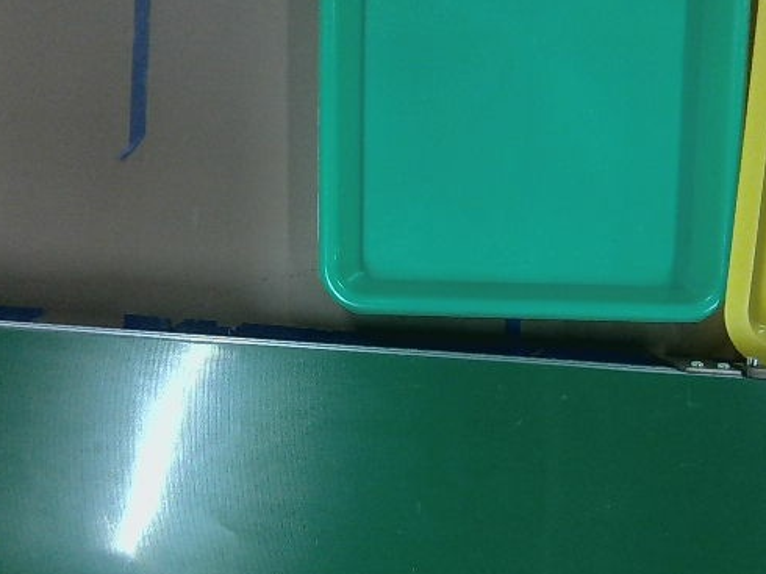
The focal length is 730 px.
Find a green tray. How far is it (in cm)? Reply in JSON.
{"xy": [530, 129], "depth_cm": 45.4}
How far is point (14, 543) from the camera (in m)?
0.416
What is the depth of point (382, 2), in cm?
44.4
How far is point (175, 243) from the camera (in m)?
0.463
